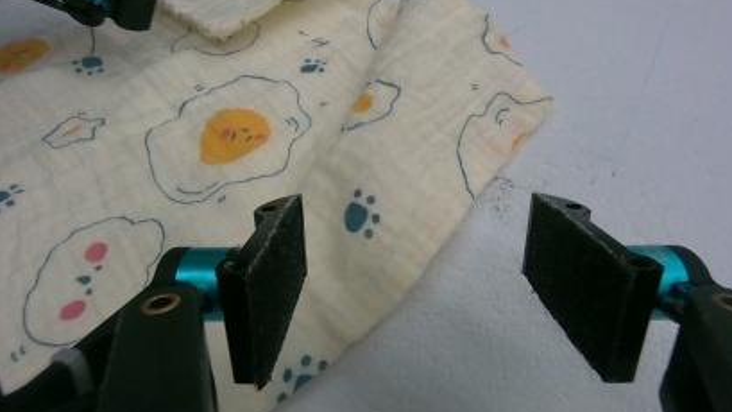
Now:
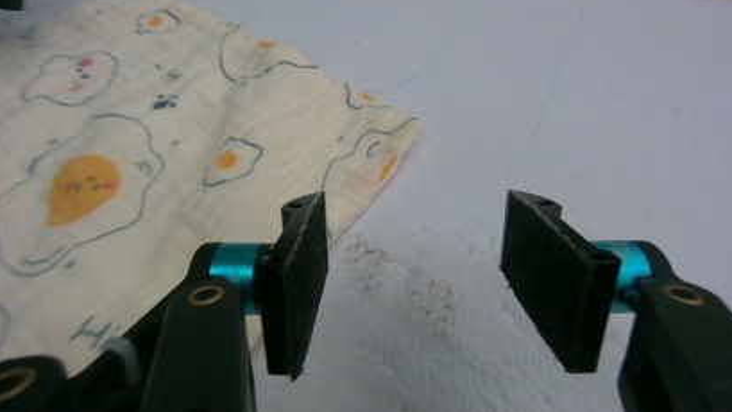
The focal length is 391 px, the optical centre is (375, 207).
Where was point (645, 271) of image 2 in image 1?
on the gripper
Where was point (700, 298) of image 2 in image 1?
on the gripper
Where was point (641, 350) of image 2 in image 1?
on the gripper
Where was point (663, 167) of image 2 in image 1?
out of view
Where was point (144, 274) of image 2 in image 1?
hidden
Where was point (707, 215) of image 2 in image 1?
out of view
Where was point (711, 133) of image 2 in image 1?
out of view
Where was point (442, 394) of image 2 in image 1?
hidden
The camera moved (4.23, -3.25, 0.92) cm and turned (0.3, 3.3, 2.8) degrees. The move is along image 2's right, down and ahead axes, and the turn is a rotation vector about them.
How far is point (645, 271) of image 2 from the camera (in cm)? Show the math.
Match in image 1: it moves with the camera, so can't triangulate
Estimated depth ≈ 7.4 cm
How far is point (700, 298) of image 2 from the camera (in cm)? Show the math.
Match in image 1: it moves with the camera, so can't triangulate
Estimated depth ≈ 6.4 cm
